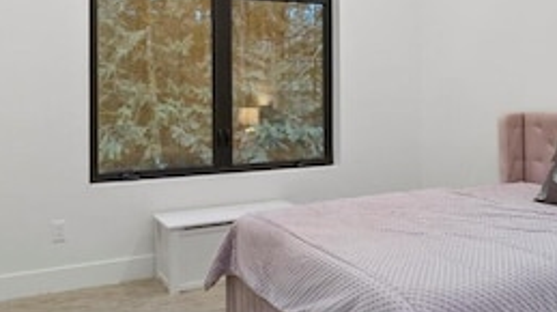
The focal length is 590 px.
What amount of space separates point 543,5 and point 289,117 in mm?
2053

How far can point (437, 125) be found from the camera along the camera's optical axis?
4740mm

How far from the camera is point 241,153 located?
4.51m

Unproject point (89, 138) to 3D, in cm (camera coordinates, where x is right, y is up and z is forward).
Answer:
(-117, 13, 396)

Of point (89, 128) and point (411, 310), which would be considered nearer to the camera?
point (411, 310)

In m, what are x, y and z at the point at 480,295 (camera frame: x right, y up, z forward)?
(0.60, -0.41, 1.72)

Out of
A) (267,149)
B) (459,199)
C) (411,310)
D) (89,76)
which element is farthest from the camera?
(267,149)

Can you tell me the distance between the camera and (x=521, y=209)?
9.07ft

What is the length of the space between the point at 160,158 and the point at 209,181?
376mm

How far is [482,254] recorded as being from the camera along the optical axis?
6.57 feet

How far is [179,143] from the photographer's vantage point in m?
4.32

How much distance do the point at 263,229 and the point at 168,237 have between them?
1.29 metres

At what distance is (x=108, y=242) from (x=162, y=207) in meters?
0.38

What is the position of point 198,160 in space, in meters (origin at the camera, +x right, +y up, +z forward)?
(-0.54, -0.02, 4.38)

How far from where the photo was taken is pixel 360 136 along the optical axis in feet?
15.5

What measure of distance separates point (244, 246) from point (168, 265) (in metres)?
1.17

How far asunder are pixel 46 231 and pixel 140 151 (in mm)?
751

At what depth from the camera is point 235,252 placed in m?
2.85

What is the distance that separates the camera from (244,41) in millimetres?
4451

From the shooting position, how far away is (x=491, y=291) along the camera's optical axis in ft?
5.72

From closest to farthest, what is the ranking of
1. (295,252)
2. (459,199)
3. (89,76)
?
(295,252), (459,199), (89,76)

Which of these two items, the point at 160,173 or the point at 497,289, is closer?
the point at 497,289

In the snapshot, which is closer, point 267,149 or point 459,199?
point 459,199
